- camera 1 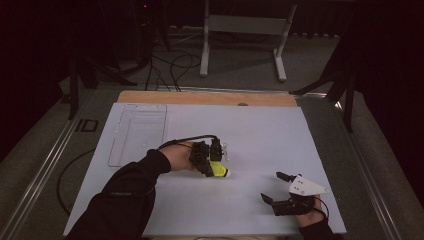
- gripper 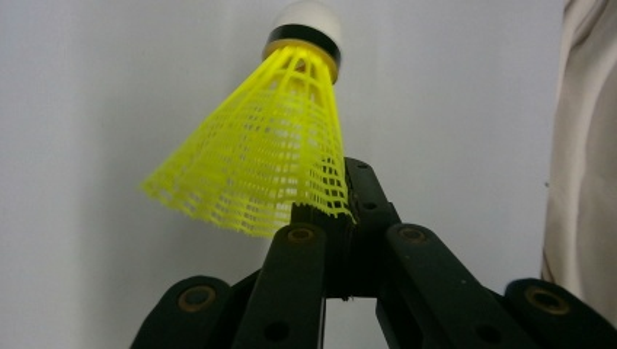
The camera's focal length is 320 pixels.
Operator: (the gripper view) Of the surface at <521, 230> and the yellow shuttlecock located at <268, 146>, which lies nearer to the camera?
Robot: The yellow shuttlecock located at <268, 146> is in front.
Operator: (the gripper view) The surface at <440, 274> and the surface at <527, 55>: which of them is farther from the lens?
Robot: The surface at <527, 55> lies farther out.
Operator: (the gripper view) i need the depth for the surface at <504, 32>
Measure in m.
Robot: 0.186m from the camera.
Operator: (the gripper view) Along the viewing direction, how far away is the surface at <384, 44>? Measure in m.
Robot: It's 0.180m away.
